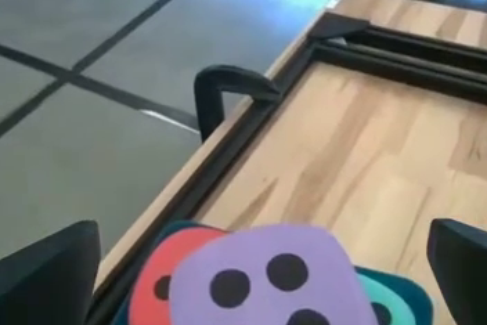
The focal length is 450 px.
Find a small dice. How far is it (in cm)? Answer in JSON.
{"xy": [148, 302], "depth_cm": 27.1}
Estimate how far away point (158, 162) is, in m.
1.652
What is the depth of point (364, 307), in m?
0.174
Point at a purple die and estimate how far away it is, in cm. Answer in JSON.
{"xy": [274, 321], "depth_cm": 17.5}
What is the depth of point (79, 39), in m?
2.307
